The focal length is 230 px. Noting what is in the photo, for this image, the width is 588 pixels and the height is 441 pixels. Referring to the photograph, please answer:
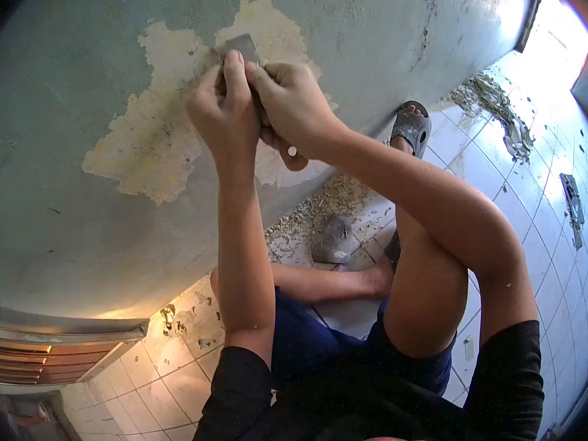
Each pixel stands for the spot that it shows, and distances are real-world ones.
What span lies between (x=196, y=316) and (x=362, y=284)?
516 millimetres

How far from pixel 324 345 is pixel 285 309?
0.13 m

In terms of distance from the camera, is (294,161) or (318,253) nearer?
(294,161)

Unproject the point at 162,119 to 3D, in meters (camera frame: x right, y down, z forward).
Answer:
(-0.158, -0.123, 0.221)

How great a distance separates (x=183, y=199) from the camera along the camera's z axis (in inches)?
14.21

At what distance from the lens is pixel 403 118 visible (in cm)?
55.1

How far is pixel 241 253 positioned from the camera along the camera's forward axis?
268mm

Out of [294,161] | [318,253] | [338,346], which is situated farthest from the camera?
[318,253]

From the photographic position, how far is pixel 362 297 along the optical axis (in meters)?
0.54

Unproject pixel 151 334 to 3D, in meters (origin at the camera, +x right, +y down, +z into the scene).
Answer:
(-0.527, 0.423, 0.640)

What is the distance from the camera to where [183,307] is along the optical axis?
0.65 m

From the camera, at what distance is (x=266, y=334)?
31.5 centimetres

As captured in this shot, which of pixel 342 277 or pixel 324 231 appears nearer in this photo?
pixel 342 277

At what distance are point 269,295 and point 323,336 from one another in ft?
0.88

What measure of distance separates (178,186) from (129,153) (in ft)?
0.38

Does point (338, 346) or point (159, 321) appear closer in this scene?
point (338, 346)

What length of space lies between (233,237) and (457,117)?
978 millimetres

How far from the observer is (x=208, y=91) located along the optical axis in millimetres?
189

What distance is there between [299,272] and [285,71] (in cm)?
44.6

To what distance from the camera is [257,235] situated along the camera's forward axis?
270mm

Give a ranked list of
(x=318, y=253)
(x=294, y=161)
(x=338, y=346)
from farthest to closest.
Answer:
1. (x=318, y=253)
2. (x=338, y=346)
3. (x=294, y=161)

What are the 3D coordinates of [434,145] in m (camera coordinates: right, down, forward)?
(0.513, -0.272, 0.675)

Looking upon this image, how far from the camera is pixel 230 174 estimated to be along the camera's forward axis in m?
0.23
